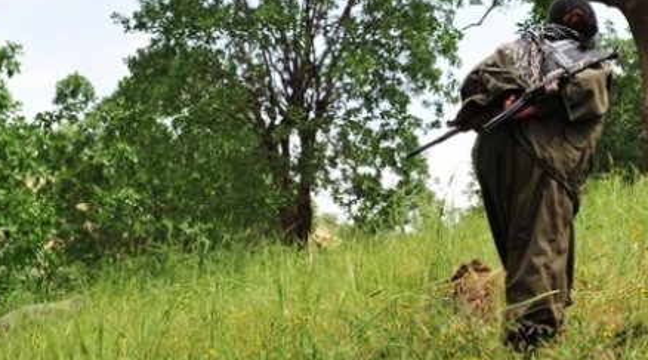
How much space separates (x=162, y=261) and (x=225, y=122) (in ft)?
41.6

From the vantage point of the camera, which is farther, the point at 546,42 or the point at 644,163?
the point at 644,163

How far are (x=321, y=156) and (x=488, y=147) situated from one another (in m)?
15.6

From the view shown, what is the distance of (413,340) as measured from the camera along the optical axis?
5862 millimetres

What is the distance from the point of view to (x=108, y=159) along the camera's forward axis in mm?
19959

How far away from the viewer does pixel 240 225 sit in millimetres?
20390

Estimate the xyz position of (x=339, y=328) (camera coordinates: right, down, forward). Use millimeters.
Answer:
(93, 889, 6085)

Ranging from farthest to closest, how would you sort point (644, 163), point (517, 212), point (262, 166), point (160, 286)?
point (644, 163), point (262, 166), point (160, 286), point (517, 212)

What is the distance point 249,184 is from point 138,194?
94.5 inches

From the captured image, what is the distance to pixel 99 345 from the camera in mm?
4949

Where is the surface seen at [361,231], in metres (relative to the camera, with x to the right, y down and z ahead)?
(0.35, 0.48, 9.35)

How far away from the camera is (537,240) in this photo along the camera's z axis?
18.5 feet

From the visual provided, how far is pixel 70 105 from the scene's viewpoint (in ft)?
73.2

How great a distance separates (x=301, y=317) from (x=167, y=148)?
15.4 m

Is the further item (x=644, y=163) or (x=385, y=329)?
(x=644, y=163)

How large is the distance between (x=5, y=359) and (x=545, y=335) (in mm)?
3184

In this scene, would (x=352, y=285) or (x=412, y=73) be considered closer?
(x=352, y=285)

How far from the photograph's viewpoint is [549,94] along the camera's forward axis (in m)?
5.71

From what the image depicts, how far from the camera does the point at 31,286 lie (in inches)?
570

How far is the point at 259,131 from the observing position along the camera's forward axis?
2147 centimetres

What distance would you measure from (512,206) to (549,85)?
72 centimetres

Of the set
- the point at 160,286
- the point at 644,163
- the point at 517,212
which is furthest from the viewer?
the point at 644,163

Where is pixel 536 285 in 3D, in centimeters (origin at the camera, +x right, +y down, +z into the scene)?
(117, 58, 560)
